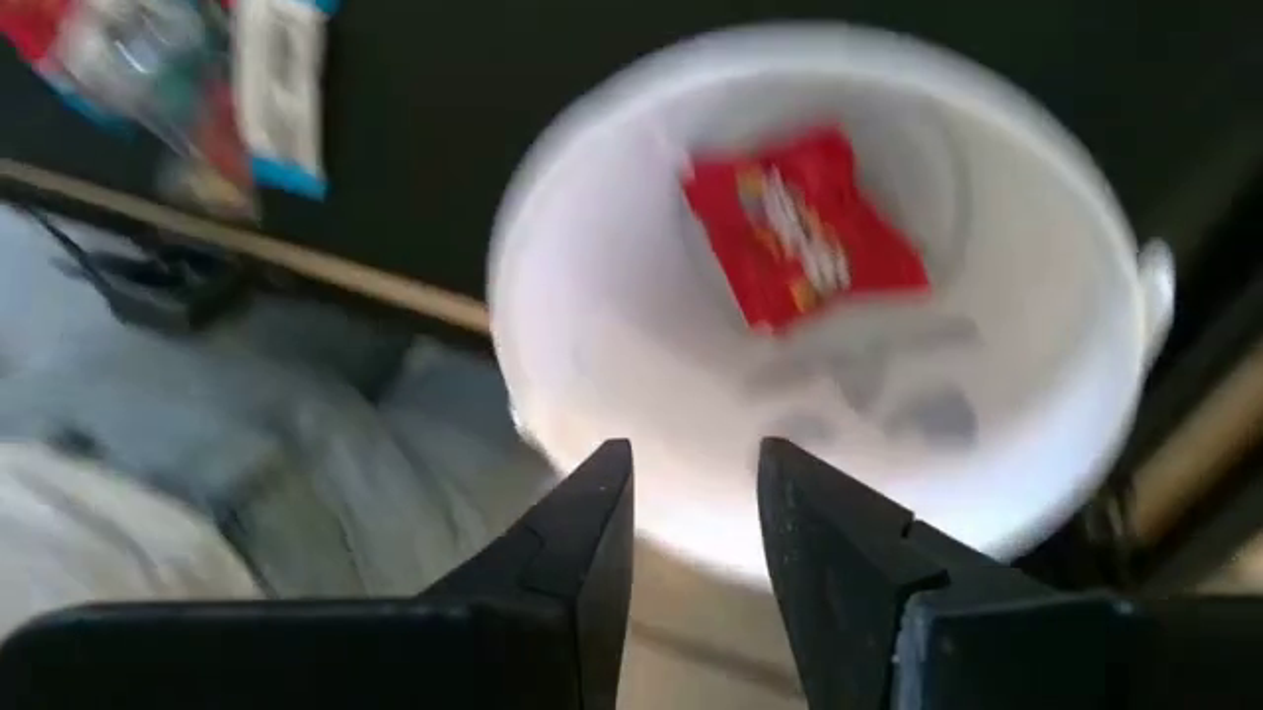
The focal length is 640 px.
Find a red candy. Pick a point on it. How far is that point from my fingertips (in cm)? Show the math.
Where the fingertips would meet: at (706, 466), depth: about 10.9 cm
Red candy: at (810, 249), depth: about 25.8 cm
Forward = object depth - fingertip depth = 25.8 - 10.9 = 14.9 cm
Right of the fingertips: about 5.6 cm
Down from the fingertips: about -6.2 cm
Total distance = sqrt(forward^2 + right^2 + down^2) = sqrt(14.9^2 + 5.6^2 + (-6.2)^2) = 17.1 cm
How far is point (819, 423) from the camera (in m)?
0.257
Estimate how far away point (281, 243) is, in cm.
33.0
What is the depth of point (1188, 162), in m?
0.213
